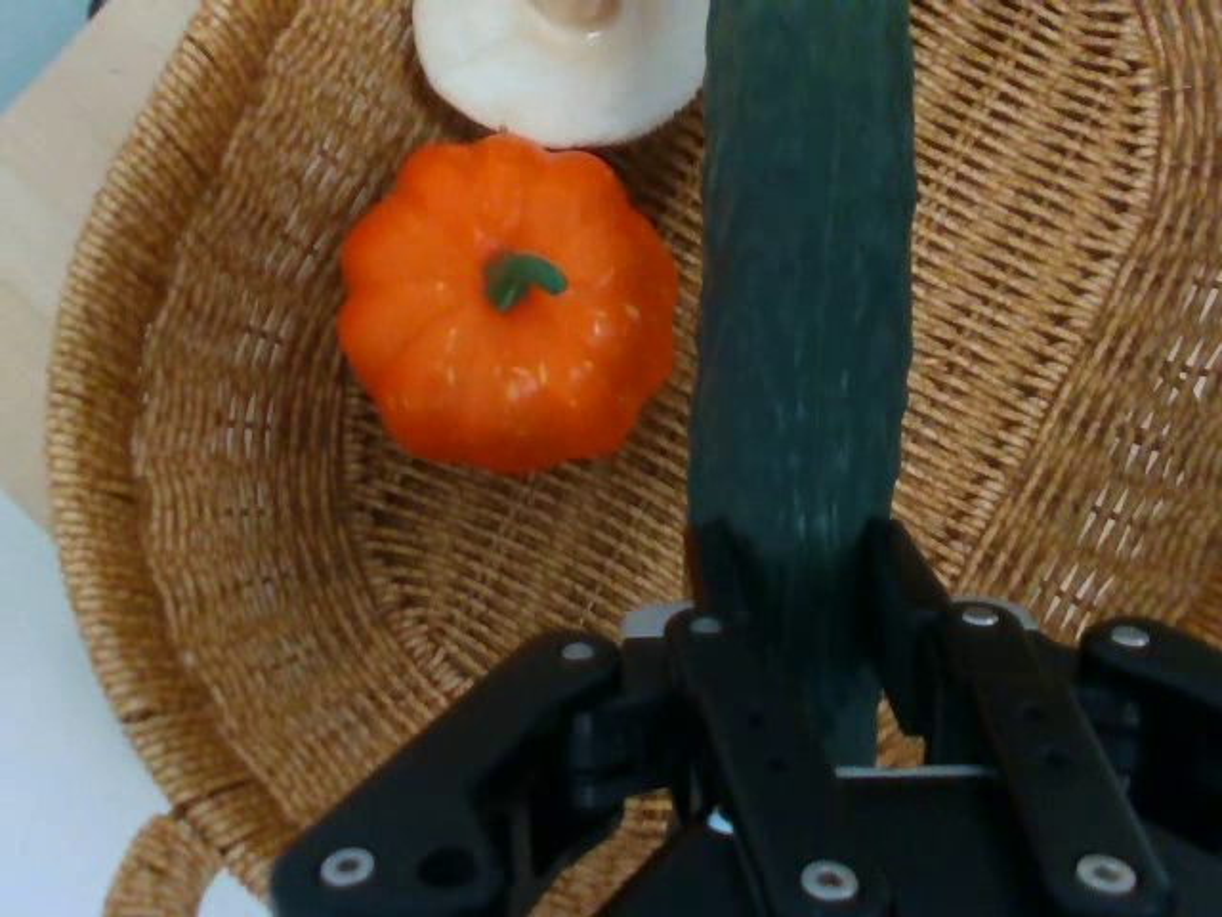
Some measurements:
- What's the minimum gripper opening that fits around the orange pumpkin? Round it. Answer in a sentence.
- Measured across, the orange pumpkin comes to 8 centimetres.
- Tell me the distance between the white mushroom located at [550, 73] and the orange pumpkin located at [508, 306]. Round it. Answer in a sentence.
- The segment joining the white mushroom located at [550, 73] and the orange pumpkin located at [508, 306] has a length of 7 centimetres.
